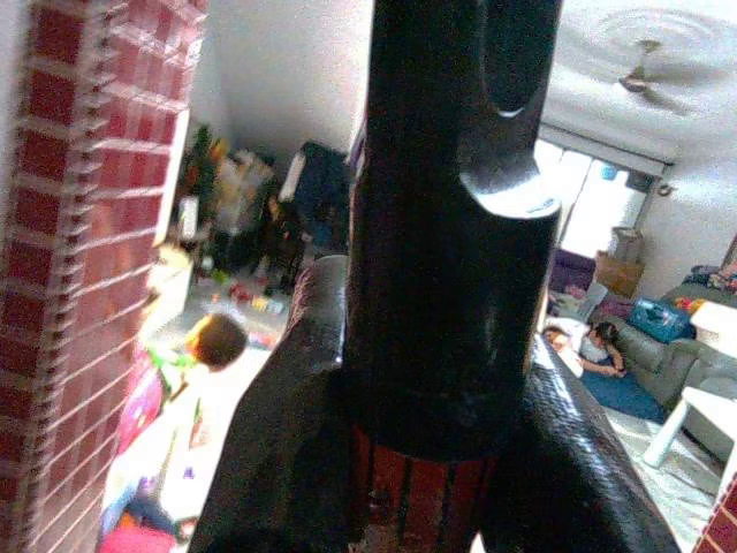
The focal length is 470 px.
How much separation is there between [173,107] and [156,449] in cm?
72.3

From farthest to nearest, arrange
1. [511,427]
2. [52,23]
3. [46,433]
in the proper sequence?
1. [46,433]
2. [52,23]
3. [511,427]

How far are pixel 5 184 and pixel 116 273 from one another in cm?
13.0

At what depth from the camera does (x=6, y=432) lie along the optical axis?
45.1cm

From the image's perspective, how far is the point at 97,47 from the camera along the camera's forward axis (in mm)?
362

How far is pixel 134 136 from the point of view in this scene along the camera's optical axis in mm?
439

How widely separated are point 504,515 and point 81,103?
43.2cm

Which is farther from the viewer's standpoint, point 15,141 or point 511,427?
point 15,141

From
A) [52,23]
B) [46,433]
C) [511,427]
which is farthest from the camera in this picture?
[46,433]

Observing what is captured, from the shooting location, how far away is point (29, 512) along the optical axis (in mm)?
476

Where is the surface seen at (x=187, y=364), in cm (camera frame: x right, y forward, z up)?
(-43.9, 110.7, -21.3)

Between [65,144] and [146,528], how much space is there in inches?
40.28

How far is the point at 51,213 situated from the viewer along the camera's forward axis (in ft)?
1.291

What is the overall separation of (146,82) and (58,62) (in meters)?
0.078

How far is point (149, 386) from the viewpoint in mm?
886

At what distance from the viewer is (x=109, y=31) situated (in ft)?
1.197

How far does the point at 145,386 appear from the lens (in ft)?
2.883

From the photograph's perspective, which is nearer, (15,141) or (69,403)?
(15,141)

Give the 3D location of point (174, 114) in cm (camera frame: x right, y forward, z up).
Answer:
(-21.3, 50.2, 17.2)

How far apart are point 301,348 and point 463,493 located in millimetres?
29

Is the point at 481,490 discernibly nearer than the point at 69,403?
Yes

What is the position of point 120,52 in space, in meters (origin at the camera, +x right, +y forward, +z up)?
(-0.207, 0.382, 0.182)

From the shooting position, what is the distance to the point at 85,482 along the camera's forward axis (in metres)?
0.578
